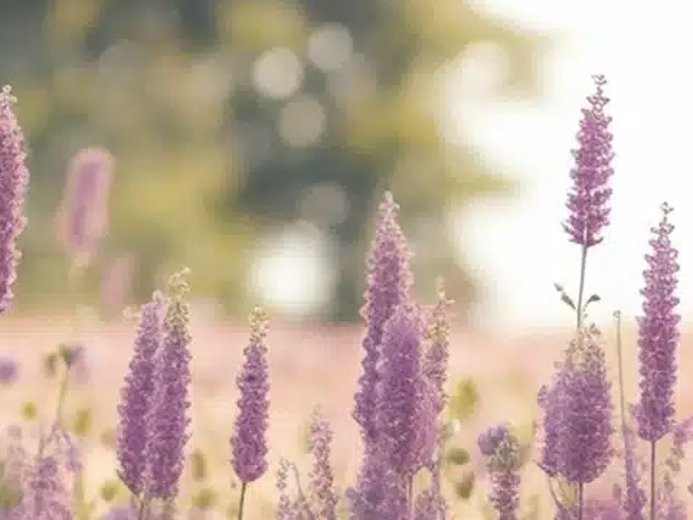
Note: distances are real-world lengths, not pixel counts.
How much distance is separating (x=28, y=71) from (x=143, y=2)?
4066 mm

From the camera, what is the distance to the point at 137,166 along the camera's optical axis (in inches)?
1138

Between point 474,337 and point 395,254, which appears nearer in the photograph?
point 395,254

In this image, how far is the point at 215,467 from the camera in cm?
770

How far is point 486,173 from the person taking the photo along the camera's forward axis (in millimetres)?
34152

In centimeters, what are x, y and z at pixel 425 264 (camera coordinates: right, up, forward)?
(142, -8, 3380)

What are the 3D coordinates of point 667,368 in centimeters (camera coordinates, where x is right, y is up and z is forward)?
(65, -22, 382)

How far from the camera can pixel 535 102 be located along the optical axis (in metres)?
34.0

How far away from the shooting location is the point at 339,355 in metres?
12.8

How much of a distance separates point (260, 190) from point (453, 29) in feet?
14.3

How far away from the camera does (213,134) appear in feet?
101

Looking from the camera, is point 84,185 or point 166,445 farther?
point 84,185

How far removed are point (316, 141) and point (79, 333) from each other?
2448cm

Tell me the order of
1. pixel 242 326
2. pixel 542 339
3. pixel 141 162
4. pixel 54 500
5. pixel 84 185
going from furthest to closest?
pixel 141 162
pixel 242 326
pixel 542 339
pixel 84 185
pixel 54 500

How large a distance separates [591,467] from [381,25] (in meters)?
28.4

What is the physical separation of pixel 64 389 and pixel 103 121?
22.3 m

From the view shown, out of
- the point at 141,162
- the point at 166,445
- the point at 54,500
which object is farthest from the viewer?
the point at 141,162

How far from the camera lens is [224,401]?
9639mm

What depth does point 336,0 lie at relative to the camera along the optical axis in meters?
31.1

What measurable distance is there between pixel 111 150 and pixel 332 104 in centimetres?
693

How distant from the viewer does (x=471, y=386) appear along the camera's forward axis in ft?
17.0

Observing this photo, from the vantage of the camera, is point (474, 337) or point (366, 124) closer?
point (474, 337)

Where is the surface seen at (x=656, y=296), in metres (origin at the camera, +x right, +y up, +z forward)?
(0.62, -0.07, 3.79)
